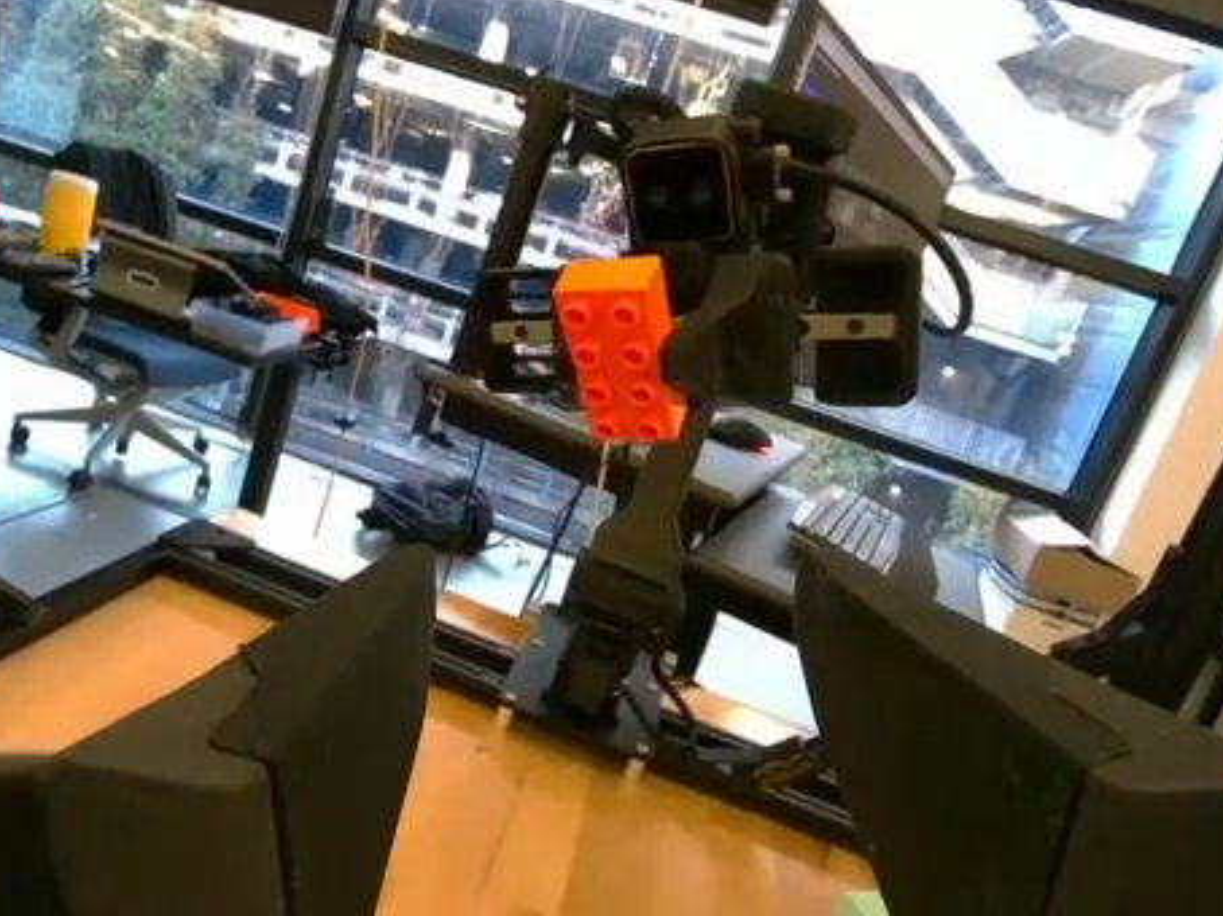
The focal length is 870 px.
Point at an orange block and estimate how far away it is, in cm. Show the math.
Pixel: (610, 295)
Edges: (603, 259), (636, 439)
Size in pixels = sqrt((636 - 603)^2 + (439 - 259)^2) = 183 px
Physical size ≈ 6.3 cm
Depth = focal length * physical size / size in pixels = 870 * 6.3 / 183 = 30.0 cm
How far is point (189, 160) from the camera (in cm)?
362.5
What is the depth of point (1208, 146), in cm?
311.9
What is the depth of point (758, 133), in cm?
40.3
